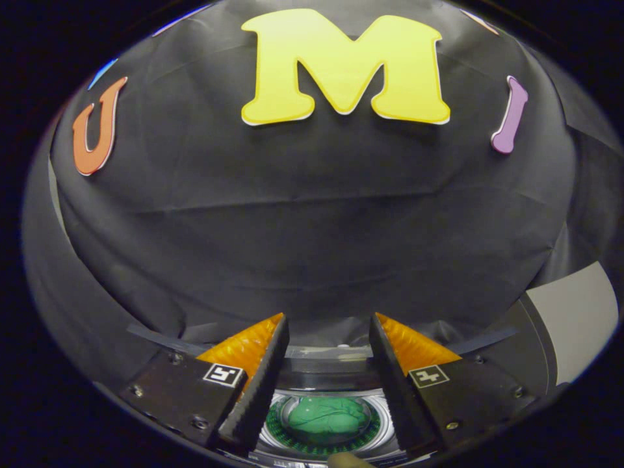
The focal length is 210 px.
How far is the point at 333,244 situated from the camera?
0.458 meters

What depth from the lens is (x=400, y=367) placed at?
0.070 m

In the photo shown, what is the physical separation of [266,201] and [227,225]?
0.110 metres

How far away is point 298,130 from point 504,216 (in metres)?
0.589

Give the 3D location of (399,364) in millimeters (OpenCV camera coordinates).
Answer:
(39, 71, 73)

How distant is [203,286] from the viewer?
50.3 centimetres

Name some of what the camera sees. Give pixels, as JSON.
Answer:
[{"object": "grey panel", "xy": [575, 316]}]

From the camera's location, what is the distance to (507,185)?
349 mm

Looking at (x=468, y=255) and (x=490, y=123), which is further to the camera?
(x=468, y=255)

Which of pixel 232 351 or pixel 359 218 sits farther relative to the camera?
pixel 359 218

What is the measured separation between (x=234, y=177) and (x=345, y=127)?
0.215 meters

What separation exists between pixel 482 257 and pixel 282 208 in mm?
585

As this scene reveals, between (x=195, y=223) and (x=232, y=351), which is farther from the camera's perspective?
(x=195, y=223)

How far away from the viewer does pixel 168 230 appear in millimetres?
419

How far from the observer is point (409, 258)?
491 mm

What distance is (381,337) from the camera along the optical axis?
0.104 m

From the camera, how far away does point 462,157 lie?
326 mm

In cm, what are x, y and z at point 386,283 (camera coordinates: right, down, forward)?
(19.2, 15.0, 50.9)
